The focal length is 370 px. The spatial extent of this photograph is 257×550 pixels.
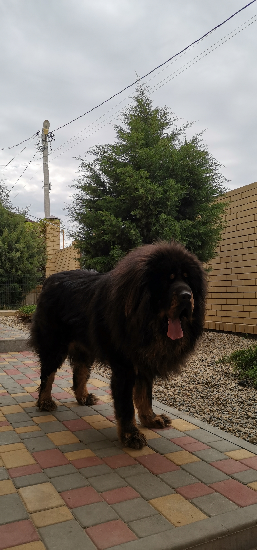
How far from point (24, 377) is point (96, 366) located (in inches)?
37.5

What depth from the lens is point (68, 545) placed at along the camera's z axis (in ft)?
5.04

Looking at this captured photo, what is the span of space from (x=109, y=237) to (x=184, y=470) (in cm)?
566

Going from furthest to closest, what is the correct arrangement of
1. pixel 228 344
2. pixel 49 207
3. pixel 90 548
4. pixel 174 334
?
pixel 49 207 → pixel 228 344 → pixel 174 334 → pixel 90 548

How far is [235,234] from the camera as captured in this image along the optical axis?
8180mm

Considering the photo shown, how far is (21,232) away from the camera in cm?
1656

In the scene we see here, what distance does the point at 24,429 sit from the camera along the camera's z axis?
2965 millimetres

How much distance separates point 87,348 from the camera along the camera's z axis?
10.2 ft

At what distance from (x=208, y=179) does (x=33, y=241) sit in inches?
425

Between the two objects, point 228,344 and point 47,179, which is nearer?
point 228,344

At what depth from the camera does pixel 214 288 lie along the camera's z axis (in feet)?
29.0

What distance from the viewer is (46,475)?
2.20 m

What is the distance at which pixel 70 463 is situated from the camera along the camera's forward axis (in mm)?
2357

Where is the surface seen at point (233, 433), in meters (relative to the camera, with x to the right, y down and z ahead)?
(0.84, 1.27, 2.96)

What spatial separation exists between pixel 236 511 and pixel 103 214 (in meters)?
6.16

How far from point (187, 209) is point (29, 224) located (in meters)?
11.5

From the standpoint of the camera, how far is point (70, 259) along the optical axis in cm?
1538

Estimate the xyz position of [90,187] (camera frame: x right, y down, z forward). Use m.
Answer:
(-0.83, -1.92, 8.08)

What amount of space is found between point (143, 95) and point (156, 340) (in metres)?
7.01

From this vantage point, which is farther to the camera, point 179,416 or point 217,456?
point 179,416

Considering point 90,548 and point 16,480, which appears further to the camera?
point 16,480

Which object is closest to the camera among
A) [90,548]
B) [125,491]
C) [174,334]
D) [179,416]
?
[90,548]

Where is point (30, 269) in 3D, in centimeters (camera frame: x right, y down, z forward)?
(-431, -26, 1617)
